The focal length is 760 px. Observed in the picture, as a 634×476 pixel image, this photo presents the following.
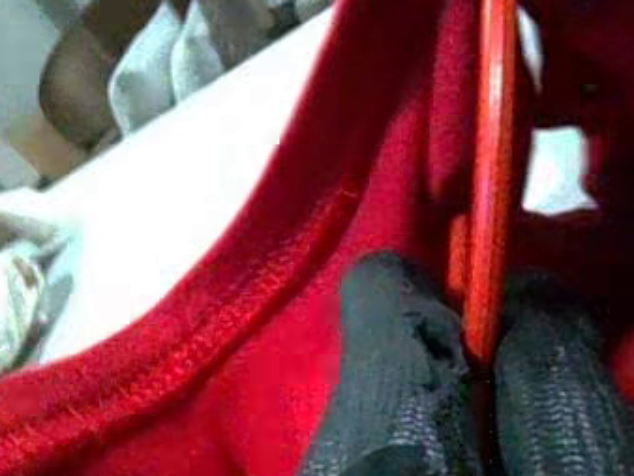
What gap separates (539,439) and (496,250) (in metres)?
0.020

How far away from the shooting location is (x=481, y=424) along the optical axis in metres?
0.070

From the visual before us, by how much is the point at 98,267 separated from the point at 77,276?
0.091 ft

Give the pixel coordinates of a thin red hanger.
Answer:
[499, 64]

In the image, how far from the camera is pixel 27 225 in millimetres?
700

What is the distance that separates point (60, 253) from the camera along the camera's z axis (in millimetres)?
764

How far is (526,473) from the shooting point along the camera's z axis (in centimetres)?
6.3

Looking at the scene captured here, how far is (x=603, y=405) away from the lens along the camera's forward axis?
6.5 cm

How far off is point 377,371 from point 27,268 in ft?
2.029

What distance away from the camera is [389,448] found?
6.2 cm

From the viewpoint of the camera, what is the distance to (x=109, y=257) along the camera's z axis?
0.678 metres

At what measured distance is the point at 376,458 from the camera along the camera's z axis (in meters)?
0.061

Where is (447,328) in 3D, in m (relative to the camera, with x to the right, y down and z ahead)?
(0.013, 0.009, 0.074)

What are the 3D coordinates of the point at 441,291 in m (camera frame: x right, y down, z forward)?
(0.015, 0.006, 0.088)
